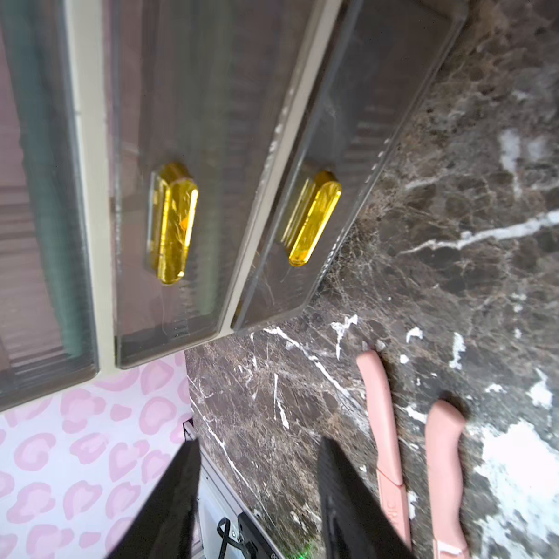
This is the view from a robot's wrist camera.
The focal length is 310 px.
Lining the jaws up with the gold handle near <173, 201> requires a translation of 3.0 cm to the left and 6.2 cm up.
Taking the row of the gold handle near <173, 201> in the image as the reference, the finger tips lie below it.
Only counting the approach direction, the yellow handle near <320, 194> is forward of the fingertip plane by 8.8 cm.
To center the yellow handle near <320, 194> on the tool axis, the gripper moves 2.9 cm to the right and 5.5 cm up.
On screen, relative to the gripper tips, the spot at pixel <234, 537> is lower.
